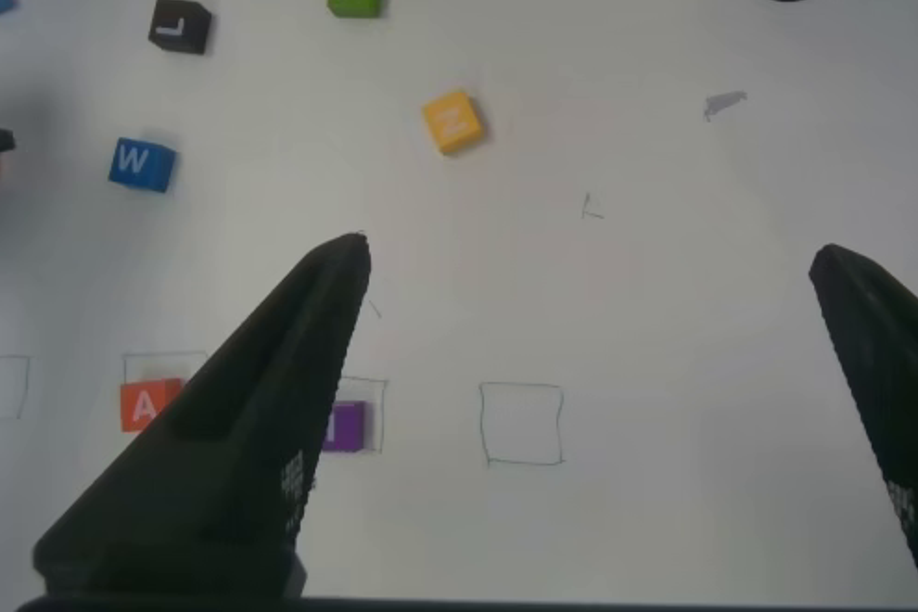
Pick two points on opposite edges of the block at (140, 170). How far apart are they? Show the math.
Physical size ≈ 2.9 cm
Opposite edges: (136, 188), (147, 143)
Size in pixels = sqrt((147 - 136)^2 + (188 - 143)^2) = 46 px
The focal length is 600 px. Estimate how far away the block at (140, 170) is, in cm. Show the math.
Distance = focal length * physical size / size in pixels = 600 * 2.9 / 46 = 37.8 cm
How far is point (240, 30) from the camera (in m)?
0.40
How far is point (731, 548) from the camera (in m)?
0.35
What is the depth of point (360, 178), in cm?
38.5
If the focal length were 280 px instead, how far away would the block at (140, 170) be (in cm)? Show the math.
Distance = focal length * physical size / size in pixels = 280 * 2.9 / 46 = 17.7 cm
